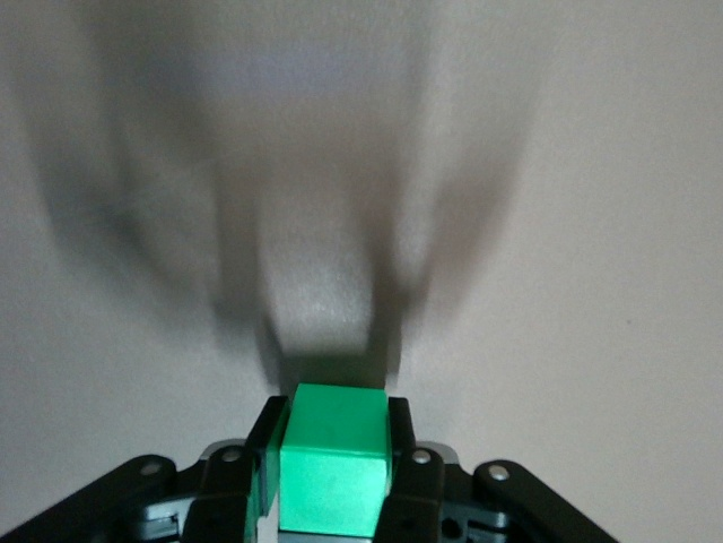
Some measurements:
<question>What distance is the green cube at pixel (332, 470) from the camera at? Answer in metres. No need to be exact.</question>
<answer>around 0.13 metres</answer>
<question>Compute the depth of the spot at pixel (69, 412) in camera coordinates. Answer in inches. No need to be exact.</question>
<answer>around 7 inches</answer>
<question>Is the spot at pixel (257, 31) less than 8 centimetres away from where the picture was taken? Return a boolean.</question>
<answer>false</answer>
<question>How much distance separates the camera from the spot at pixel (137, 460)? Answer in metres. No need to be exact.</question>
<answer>around 0.11 metres</answer>
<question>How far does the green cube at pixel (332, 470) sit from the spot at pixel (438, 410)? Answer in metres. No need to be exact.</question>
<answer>around 0.06 metres</answer>
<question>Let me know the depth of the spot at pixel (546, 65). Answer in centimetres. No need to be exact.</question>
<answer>around 12 centimetres</answer>
